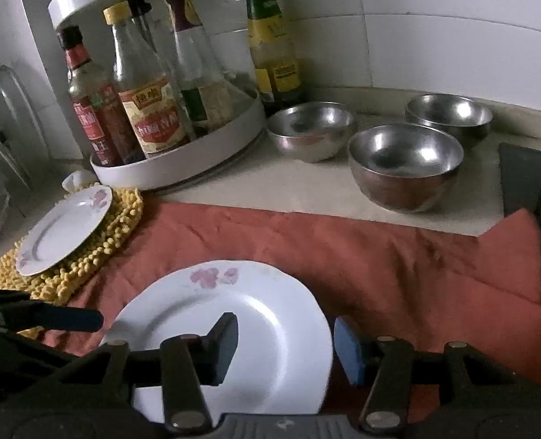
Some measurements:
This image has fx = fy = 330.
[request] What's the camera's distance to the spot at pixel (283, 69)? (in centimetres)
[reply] 47.8 centimetres
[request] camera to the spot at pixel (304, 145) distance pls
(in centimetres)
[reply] 37.8 centimetres
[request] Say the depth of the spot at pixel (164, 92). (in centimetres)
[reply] 37.1 centimetres
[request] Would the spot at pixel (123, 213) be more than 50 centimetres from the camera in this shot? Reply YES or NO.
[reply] NO
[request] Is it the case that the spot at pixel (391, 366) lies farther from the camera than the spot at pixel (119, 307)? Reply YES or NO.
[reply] NO
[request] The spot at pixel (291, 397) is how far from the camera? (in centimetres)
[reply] 15.8 centimetres
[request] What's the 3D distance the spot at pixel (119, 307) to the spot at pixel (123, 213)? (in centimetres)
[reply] 13.9 centimetres
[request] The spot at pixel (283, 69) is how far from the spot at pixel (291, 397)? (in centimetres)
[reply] 45.7 centimetres
